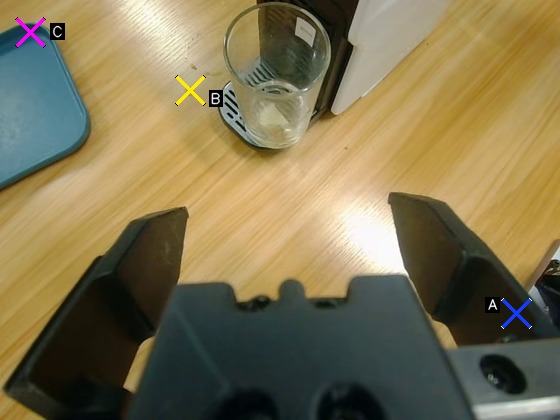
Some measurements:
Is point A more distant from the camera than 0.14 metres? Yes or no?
no
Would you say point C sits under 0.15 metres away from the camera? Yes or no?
no
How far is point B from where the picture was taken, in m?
0.280 metres
